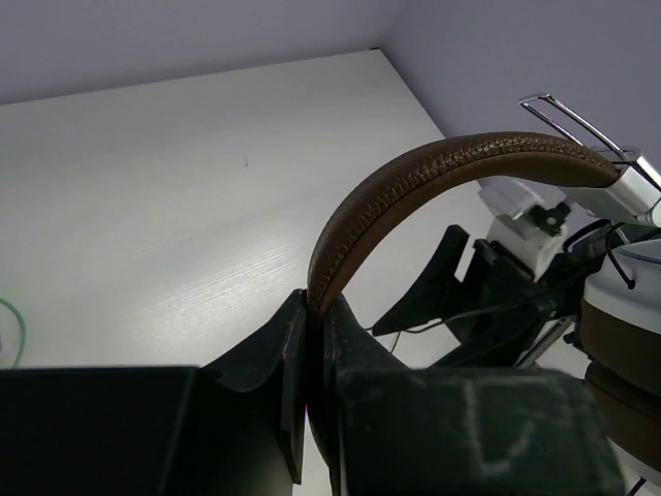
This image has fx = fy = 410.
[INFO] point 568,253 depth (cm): 34
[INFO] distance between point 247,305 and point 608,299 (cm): 46
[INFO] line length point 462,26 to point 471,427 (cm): 90
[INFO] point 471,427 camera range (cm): 3
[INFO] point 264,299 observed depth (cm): 57
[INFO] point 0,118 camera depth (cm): 53
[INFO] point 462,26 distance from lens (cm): 77
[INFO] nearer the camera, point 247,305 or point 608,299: point 608,299
